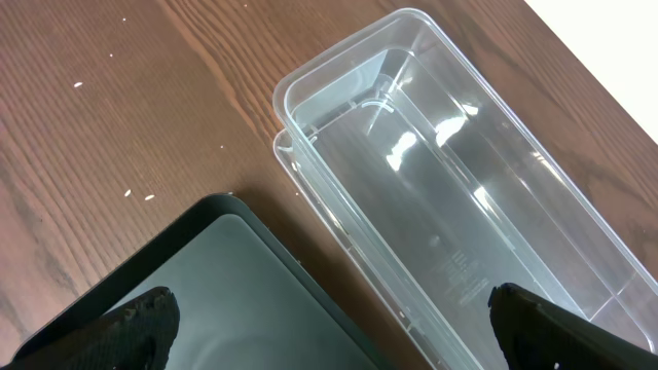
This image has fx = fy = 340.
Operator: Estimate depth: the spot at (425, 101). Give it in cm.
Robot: About 33.8 cm
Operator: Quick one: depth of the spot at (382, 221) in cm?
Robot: About 30.5 cm
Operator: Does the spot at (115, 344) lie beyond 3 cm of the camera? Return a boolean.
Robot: True
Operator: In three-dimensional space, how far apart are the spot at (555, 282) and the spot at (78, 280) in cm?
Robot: About 41.6 cm
